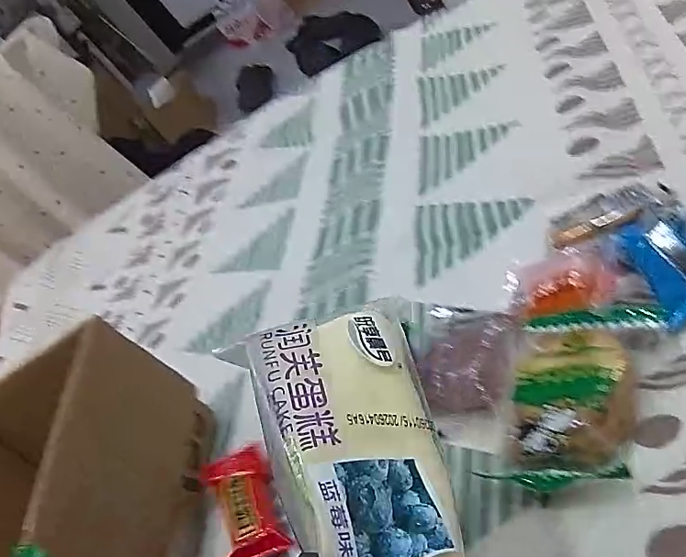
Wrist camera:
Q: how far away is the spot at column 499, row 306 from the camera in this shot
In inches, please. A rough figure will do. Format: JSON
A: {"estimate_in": 12}
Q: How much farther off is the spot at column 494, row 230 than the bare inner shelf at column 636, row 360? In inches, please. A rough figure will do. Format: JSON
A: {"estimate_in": null}
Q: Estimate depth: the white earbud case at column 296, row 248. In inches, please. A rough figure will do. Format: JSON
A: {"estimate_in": null}
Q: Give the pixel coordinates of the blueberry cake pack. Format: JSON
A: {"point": [355, 484]}
